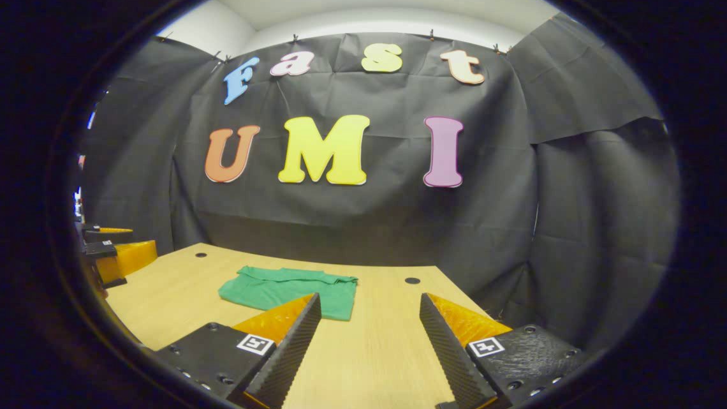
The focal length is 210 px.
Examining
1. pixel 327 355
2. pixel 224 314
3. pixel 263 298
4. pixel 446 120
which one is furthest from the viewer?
pixel 446 120

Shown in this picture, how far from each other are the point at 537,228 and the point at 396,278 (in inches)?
23.55

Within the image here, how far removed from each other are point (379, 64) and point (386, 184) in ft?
2.287

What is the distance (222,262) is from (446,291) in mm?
807

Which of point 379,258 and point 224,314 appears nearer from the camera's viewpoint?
point 224,314

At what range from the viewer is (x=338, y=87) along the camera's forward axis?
77.1cm

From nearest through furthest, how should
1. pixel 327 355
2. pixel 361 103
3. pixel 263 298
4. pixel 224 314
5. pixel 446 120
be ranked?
pixel 327 355 < pixel 224 314 < pixel 263 298 < pixel 446 120 < pixel 361 103

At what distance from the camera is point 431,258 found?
30.14 inches

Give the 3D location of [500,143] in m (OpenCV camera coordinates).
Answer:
(0.557, -0.285, 0.666)

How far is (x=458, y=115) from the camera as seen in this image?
2.289 feet

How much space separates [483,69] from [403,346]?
1289 mm

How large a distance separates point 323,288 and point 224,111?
1.089 metres

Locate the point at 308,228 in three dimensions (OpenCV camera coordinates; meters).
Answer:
(-0.208, 0.100, 0.749)

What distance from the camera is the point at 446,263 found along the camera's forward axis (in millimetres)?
739

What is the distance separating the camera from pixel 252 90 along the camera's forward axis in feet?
2.642

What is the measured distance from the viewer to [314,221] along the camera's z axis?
743 mm

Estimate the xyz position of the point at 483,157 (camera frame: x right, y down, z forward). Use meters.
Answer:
(0.464, -0.212, 0.683)

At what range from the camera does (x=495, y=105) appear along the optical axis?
0.670 meters

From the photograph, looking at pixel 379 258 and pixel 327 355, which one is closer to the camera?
pixel 327 355

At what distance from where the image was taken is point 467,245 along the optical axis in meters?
0.703

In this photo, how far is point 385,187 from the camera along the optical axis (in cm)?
71.7

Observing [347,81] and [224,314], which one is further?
[347,81]

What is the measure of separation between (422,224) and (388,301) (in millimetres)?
349
